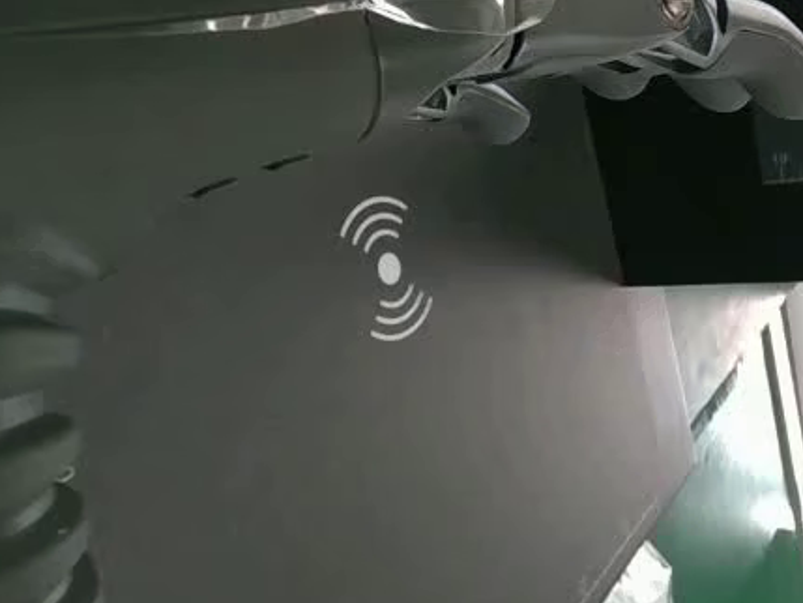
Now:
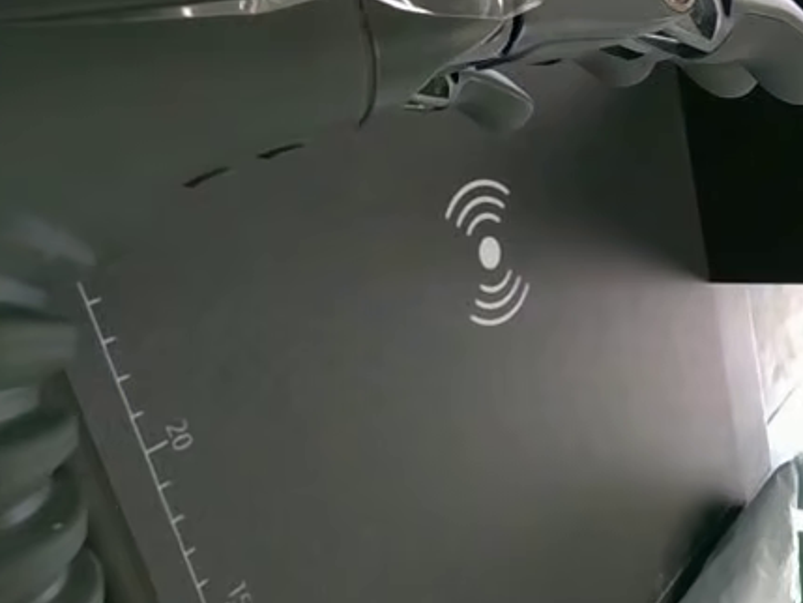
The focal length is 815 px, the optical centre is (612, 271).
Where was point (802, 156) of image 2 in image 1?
[704, 160]
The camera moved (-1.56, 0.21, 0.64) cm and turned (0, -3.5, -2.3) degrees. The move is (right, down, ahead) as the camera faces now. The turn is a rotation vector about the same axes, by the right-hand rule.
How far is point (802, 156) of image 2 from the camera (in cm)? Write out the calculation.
Same point in image 1: (704, 160)
Lens distortion: small
With the camera's turn undone = (704, 160) rotated by (0, 3.5, 2.3) degrees = (759, 164)
Disparity in x = 759 - 802 = -43 px
Pixels from centre = 759 - 612 = 147 px
Depth = (focal length × move right - pixels from centre × move ahead) / disparity = (815 × (-1.56) - 147 × 0.64) / (-43) = (-1271.4 - 94.08) / (-43) = -1365.48 / (-43) = 31.8 cm
